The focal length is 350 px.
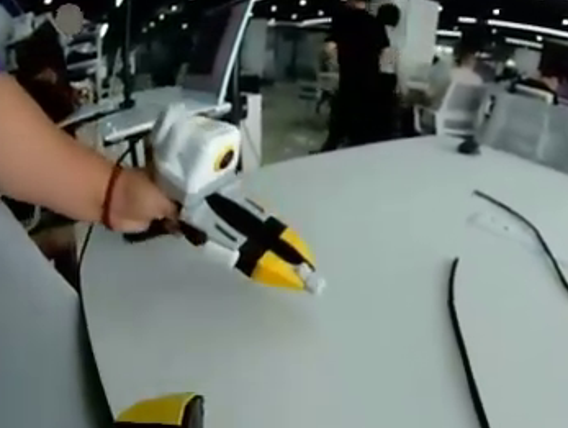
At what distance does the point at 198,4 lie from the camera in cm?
423.9

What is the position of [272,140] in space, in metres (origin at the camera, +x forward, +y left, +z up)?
(4.024, 0.157, 0.854)

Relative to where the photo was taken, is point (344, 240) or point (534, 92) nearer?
point (344, 240)

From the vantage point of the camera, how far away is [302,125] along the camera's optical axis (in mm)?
4621

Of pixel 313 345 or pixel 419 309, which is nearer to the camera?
pixel 313 345

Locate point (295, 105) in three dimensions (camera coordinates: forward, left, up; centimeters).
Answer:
(494.2, -11.1, 157.4)

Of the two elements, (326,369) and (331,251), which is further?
(331,251)

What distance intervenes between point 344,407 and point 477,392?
115 mm

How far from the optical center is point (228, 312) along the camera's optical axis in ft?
1.18

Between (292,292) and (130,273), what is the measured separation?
226 mm

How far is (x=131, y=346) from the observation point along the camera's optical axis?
0.32 meters

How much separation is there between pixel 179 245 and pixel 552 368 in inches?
19.39

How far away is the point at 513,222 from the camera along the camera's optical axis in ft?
1.72

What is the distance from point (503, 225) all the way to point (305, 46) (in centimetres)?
531.3

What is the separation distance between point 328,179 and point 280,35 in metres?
5.19

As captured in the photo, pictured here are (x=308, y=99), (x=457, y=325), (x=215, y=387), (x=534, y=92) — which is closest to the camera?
(x=215, y=387)

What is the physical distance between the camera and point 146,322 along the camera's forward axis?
0.35 meters

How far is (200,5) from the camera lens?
4.25 m

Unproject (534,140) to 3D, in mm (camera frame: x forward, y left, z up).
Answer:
(981, -867, 286)

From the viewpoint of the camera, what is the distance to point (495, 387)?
0.23 meters

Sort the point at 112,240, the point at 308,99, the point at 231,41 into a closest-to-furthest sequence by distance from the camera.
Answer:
the point at 112,240 < the point at 231,41 < the point at 308,99

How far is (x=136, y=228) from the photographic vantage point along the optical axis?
0.34 m

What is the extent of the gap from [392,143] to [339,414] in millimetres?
899
